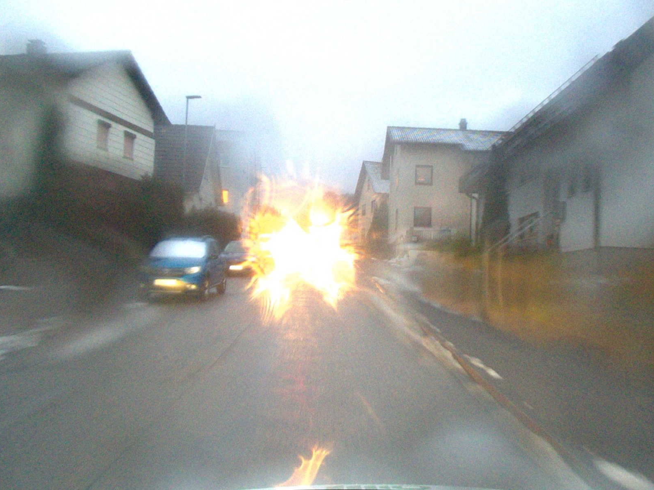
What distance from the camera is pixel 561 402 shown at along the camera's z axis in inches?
238

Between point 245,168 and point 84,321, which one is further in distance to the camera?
point 245,168

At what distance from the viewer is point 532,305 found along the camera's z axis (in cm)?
1290

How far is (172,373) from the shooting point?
7731 mm

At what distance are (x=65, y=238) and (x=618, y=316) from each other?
15492mm

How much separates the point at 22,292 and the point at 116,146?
14297mm

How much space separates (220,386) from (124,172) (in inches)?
970

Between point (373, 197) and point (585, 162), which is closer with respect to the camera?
point (585, 162)

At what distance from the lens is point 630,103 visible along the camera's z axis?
13904 millimetres

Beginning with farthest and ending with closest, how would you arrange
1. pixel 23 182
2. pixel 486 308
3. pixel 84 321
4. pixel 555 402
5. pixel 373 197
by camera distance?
1. pixel 373 197
2. pixel 23 182
3. pixel 486 308
4. pixel 84 321
5. pixel 555 402

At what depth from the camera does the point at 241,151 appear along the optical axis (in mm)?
54639

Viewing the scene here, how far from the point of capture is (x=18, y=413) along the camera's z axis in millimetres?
5952

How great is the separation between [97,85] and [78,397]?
2383cm

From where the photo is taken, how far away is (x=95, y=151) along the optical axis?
90.7 ft

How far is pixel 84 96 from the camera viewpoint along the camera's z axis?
2734 cm

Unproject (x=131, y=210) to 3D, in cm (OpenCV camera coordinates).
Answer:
(-833, -141, 2829)

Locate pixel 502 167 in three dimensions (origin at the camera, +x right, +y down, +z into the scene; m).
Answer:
(5.10, -2.16, 19.04)

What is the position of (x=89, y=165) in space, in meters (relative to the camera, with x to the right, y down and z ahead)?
(-9.73, -3.12, 27.29)

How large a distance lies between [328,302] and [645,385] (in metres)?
10.5

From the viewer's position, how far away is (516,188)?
2111cm

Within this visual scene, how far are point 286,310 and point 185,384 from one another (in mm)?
7519

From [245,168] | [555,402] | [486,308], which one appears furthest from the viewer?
[245,168]

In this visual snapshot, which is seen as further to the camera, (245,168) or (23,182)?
(245,168)
